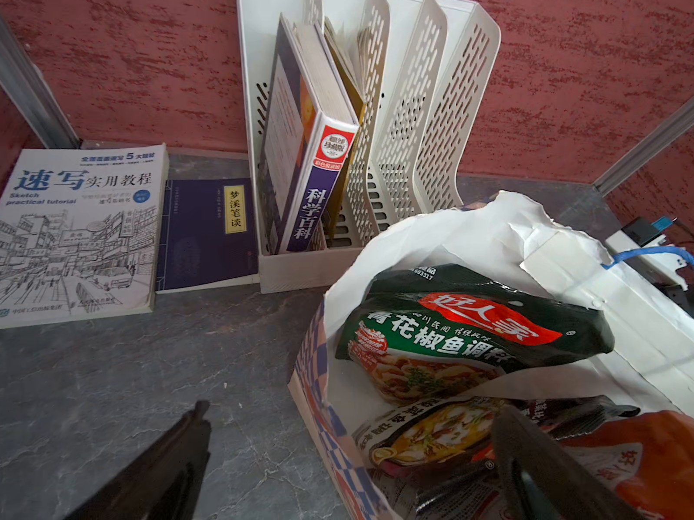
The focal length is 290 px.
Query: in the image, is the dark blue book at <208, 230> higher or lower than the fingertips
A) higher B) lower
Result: A
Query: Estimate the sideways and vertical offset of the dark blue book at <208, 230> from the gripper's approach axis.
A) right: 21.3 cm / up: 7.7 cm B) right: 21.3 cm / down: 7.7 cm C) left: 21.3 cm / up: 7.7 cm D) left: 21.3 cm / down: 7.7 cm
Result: D
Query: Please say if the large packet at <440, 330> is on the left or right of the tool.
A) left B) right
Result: B
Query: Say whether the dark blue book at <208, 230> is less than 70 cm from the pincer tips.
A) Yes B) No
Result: A
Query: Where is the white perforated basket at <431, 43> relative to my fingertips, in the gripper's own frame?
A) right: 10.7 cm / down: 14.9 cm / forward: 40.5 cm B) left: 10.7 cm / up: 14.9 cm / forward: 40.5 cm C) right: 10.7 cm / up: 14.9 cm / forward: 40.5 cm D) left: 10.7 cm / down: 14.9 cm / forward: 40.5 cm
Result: C
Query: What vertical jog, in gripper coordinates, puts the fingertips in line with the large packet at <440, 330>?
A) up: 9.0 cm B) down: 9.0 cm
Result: B
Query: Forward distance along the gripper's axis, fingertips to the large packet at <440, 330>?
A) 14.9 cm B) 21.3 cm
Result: A
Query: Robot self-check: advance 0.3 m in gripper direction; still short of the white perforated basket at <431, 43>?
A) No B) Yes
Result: B
